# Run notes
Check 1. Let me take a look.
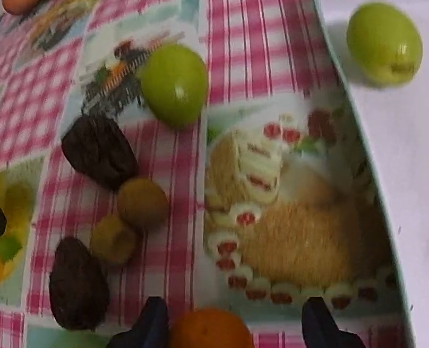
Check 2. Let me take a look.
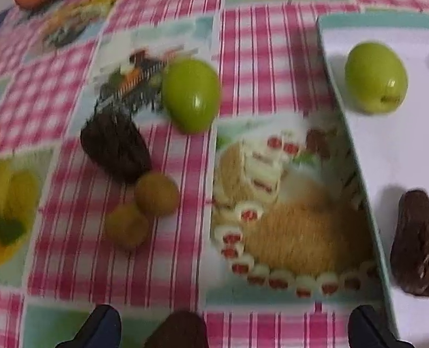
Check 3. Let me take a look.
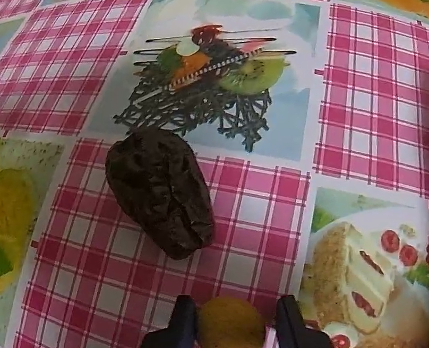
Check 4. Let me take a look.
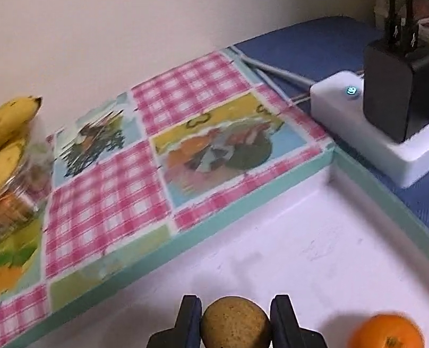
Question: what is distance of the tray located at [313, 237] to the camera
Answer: 0.195 m from the camera.

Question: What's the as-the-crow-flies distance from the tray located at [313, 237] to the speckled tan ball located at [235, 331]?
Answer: Just about 0.112 m.

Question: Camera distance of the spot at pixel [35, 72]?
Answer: Looks like 0.359 m.

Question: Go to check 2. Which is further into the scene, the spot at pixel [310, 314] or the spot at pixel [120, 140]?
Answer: The more distant is the spot at pixel [120, 140].

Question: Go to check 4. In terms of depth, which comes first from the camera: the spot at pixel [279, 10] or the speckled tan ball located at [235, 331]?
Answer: The speckled tan ball located at [235, 331] is closer to the camera.

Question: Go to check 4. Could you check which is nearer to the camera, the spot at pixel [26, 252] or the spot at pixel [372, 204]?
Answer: the spot at pixel [372, 204]

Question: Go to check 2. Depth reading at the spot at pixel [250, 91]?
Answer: 0.222 m.

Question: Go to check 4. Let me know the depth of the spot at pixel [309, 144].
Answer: I'd say 0.244 m.

